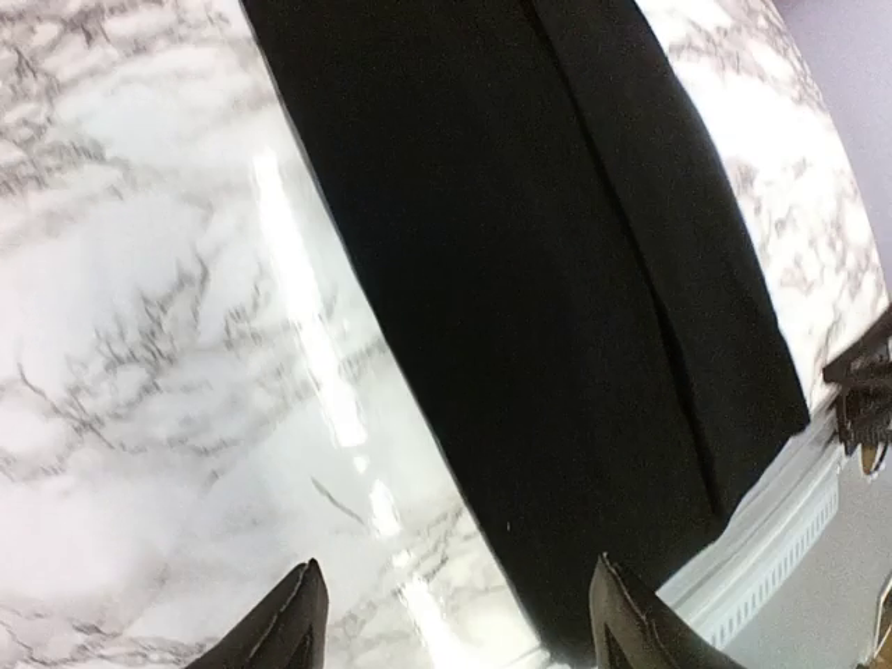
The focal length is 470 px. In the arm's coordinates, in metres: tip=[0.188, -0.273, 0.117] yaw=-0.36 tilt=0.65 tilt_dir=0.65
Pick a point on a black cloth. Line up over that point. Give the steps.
Black cloth: at (512, 154)
Spot straight below the gripper: (369, 496)
Error right in the picture: about 0.069 m
Error up in the picture: about 0.162 m
Picture right, in the arm's axes = (cos(yaw), sin(yaw)) = (cos(-0.36), sin(-0.36)) = (0.936, -0.352)
Picture up, in the arm's axes = (-sin(yaw), cos(yaw)) = (0.352, 0.936)
Move = error right * picture right + error up * picture up = 0.069 * (0.936, -0.352) + 0.162 * (0.352, 0.936) = (0.122, 0.127) m
Goal = tip + move = (0.188, -0.273) + (0.122, 0.127) = (0.310, -0.146) m
Distance to move = sqrt(0.122^2 + 0.127^2) = 0.176 m
Lined up before the move (within 0.02 m)? 0.176 >= 0.02, so no
